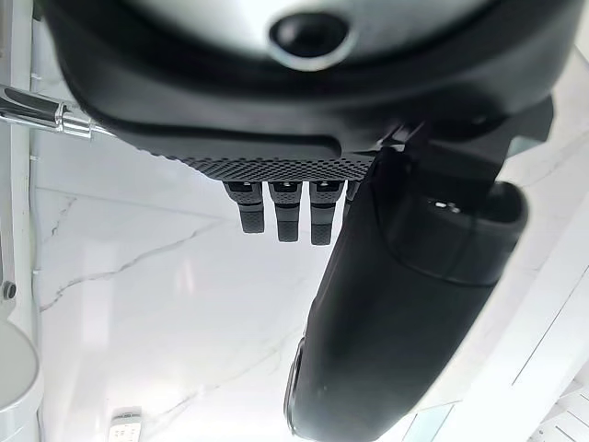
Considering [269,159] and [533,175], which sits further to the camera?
[533,175]

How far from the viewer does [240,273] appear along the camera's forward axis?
711 millimetres

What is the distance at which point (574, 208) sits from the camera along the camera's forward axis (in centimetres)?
98.9

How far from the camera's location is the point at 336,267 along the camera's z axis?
0.077 m

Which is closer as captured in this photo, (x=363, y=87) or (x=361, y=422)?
(x=363, y=87)

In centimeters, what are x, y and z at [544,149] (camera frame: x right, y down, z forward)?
(71.3, -25.1, 83.9)

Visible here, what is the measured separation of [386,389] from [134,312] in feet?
2.300

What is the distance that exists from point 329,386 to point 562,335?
5.468 ft

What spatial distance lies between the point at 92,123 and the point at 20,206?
0.207 meters

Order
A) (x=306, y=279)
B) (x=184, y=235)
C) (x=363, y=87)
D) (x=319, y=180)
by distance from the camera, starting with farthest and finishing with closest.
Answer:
(x=306, y=279)
(x=184, y=235)
(x=319, y=180)
(x=363, y=87)

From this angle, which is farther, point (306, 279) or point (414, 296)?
point (306, 279)

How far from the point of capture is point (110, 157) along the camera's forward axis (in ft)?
1.636

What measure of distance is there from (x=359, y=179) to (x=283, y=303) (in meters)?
0.759

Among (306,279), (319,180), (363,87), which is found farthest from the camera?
(306,279)

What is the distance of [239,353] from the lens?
0.814 meters

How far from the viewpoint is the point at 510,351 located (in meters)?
1.145

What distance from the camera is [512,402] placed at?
129.1cm

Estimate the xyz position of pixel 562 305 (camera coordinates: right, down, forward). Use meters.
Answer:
(1.063, 0.302, 1.159)

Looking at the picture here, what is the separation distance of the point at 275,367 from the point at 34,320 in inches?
24.90

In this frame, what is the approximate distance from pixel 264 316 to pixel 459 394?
35.50 inches

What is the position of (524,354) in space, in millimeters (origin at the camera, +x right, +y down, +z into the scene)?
(929, 526, 1198)

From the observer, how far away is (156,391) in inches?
28.91

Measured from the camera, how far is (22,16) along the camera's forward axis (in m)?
0.351
